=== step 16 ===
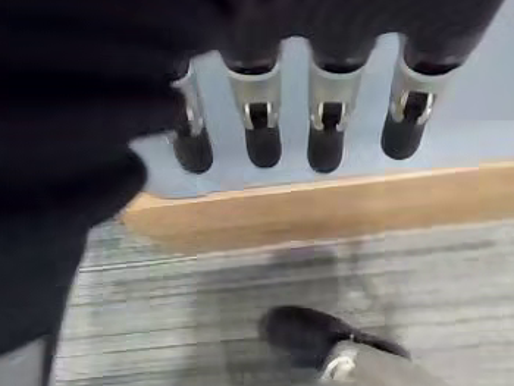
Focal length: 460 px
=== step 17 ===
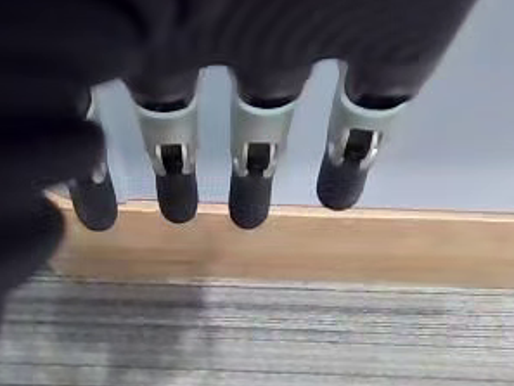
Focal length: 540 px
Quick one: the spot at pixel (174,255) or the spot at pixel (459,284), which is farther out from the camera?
spot at pixel (459,284)
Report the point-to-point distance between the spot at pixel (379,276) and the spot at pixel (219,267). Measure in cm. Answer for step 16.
20.4
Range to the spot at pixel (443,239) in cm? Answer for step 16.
56.8
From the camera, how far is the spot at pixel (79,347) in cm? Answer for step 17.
51.7
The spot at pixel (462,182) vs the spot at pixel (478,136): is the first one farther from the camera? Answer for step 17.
yep
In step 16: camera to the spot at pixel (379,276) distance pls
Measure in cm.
56.9
